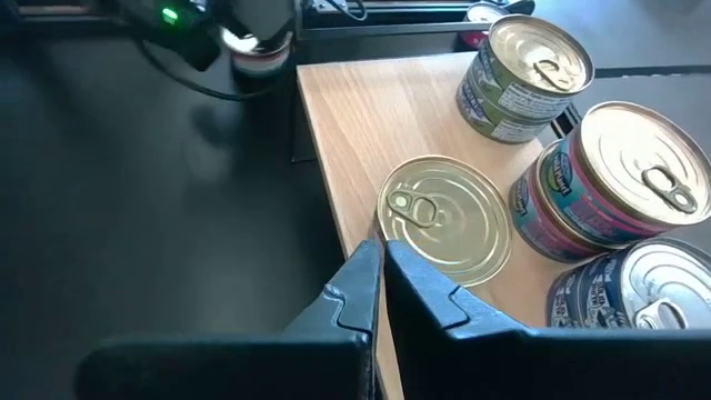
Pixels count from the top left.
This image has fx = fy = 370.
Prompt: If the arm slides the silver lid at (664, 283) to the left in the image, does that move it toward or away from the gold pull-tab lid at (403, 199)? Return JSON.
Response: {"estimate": "toward"}

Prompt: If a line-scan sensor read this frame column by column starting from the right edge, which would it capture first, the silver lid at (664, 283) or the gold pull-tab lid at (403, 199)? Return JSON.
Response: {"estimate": "the silver lid"}

